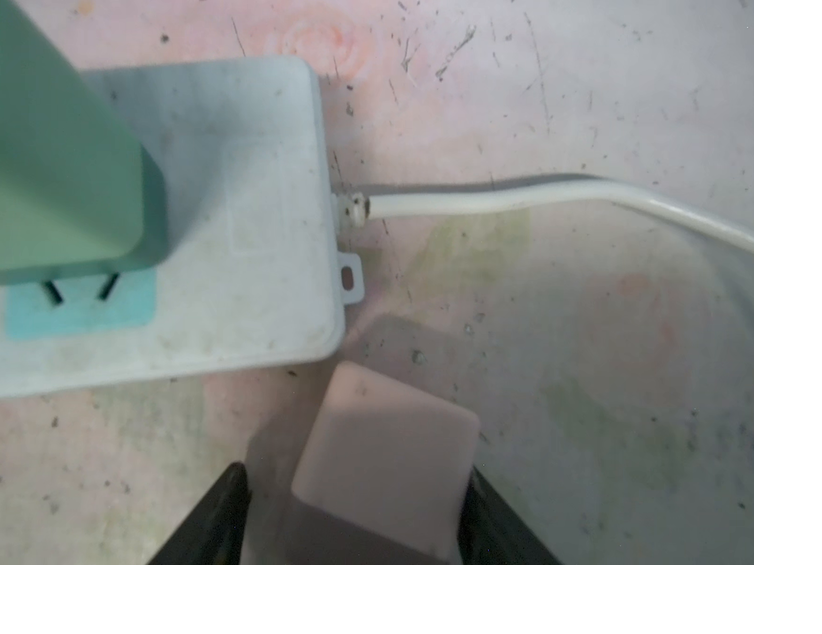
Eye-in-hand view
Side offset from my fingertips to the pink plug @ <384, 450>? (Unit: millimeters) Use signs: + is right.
11
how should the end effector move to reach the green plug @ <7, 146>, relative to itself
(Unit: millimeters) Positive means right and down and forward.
[-38, -85, -21]
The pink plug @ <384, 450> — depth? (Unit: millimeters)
78
